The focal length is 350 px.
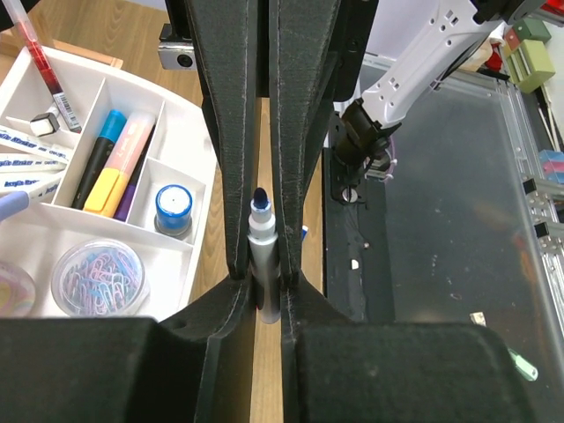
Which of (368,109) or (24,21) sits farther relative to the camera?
(368,109)

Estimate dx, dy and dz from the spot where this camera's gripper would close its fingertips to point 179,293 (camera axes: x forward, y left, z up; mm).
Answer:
(146, 84, -47)

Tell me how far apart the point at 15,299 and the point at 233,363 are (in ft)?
0.77

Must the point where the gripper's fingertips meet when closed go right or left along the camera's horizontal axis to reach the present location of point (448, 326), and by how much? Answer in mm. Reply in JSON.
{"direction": "right", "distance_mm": 22}

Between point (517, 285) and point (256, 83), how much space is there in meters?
0.79

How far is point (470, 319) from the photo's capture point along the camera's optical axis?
623mm

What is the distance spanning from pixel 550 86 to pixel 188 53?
9.641 ft

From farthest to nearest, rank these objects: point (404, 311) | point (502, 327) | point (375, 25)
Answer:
point (375, 25) → point (502, 327) → point (404, 311)

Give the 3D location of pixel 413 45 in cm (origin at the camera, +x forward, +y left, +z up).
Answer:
(44.4, -16.8, 22.1)

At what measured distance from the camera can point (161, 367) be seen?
1.73 inches

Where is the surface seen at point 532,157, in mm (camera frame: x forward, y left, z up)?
(845, -615, 145)

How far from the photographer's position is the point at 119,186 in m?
0.29

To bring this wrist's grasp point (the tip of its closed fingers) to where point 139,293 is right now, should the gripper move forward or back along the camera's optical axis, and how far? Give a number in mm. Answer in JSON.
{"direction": "forward", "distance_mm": 96}

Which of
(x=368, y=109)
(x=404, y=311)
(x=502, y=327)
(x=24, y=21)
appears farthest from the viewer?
(x=502, y=327)

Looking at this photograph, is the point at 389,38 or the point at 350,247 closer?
the point at 350,247

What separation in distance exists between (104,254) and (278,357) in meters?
0.33

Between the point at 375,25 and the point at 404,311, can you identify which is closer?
the point at 404,311

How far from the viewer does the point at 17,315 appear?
240 millimetres

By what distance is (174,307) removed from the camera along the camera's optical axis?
0.29 m

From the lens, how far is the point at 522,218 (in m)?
0.76

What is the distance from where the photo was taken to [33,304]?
26.1 cm

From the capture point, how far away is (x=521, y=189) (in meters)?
0.80

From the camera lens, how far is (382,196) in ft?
2.19

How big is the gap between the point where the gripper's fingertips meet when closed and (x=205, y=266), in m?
0.39

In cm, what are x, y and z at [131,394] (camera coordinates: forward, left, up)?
(3.6, 1.6, -1.9)

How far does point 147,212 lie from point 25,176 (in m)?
0.09

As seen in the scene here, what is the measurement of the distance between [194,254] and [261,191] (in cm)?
22.7
